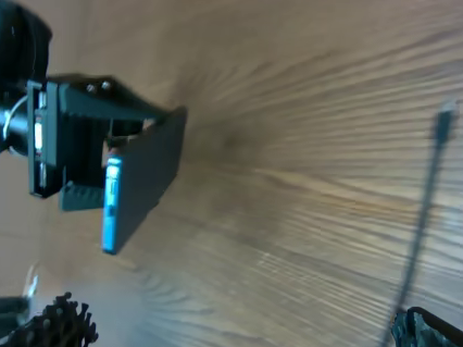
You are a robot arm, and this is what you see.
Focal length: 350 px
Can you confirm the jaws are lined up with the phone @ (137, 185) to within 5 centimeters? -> No
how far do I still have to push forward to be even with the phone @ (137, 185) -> 15.4 centimeters
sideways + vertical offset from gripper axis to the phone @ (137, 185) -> 7.8 centimeters to the left / 2.5 centimeters down
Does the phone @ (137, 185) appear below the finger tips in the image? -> No
